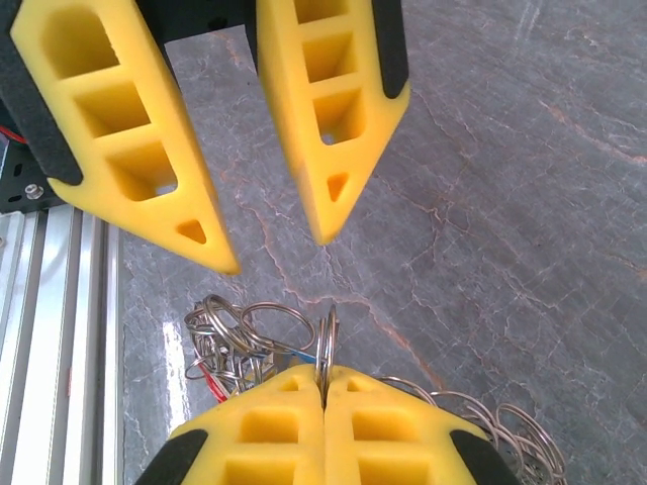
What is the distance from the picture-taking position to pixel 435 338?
254 mm

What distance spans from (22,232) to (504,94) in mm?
443

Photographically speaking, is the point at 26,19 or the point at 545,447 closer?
the point at 26,19

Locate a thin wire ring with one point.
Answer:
(327, 338)

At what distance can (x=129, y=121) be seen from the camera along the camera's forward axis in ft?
0.268

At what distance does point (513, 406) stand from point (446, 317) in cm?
6.3

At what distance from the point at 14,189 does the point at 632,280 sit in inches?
19.10

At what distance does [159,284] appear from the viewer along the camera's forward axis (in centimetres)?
28.8

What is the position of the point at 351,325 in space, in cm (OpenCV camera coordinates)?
(1.6, 5.7, 26.2)

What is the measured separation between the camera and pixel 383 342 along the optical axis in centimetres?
25.5

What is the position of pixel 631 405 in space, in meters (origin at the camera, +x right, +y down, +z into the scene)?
(0.175, 0.096, 0.226)

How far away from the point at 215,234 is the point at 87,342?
244 mm

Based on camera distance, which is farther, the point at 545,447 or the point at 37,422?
the point at 37,422

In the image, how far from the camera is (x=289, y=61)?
0.078m

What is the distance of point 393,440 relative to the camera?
73 millimetres

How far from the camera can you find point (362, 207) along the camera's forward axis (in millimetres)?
313

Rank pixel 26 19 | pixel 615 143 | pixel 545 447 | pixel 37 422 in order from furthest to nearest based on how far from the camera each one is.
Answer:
pixel 615 143
pixel 37 422
pixel 545 447
pixel 26 19

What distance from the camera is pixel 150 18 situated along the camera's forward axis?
10.8cm
